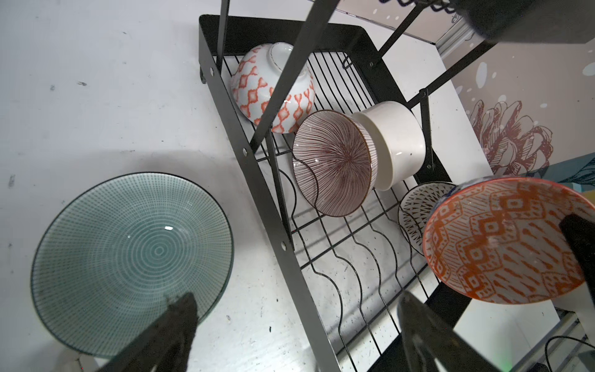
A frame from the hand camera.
**Because of the teal bowl near (x=132, y=254), which side of the frame is the safe lane, left or right?**
Right

**Swinging the camera left or right: which one points it more away from the white bowl near (x=399, y=145)?**
Left

**Within the frame, could more equal-width items be lined up side by side to the left of the white bowl near (x=399, y=145) than to its right?**
Yes

